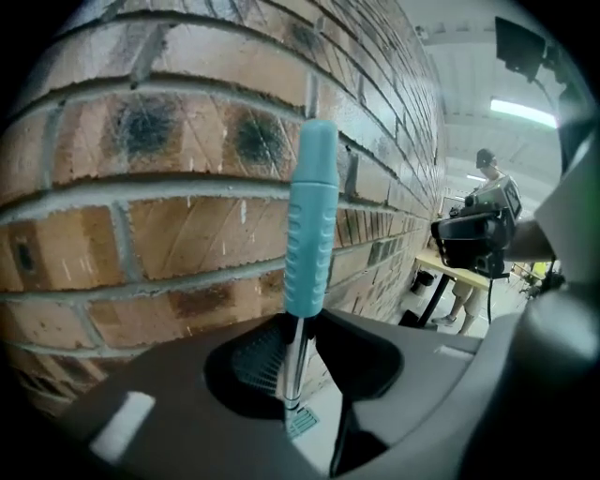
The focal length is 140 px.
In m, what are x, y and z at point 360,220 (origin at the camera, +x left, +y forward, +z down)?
(-0.084, 0.186, -0.026)

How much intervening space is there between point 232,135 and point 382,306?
27.63 inches

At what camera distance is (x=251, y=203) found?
0.301 ft

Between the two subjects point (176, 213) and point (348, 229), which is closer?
point (176, 213)

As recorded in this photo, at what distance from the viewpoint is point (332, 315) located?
3.53 inches

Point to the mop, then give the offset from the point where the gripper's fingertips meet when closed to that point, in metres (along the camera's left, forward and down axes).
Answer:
(311,221), offset (0.003, -0.045, -0.062)

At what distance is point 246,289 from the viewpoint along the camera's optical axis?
109 mm

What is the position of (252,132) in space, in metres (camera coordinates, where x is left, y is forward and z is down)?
(0.030, 0.075, -0.068)

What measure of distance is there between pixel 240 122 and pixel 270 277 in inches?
4.66

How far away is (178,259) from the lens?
0.235 feet

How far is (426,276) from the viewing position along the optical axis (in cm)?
150.9

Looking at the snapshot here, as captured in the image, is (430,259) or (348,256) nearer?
(348,256)

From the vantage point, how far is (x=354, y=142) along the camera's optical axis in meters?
0.134

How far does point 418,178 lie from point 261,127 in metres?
0.516

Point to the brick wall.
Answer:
(141, 216)

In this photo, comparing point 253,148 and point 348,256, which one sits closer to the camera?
point 253,148

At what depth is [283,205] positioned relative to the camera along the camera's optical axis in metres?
0.107

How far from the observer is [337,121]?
11.0 cm

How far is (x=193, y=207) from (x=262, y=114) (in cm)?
7.4
